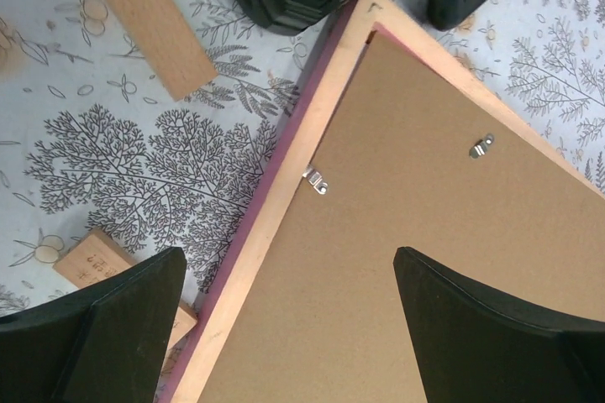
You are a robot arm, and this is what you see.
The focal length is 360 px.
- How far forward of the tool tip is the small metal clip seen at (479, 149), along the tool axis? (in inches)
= 4.9
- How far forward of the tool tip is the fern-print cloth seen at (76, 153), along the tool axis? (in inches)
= 2.0
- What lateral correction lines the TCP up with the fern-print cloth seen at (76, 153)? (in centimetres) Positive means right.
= -10.7
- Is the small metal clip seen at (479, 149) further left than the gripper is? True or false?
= False
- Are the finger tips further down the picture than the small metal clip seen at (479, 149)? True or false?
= True
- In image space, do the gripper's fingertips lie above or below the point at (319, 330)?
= Above
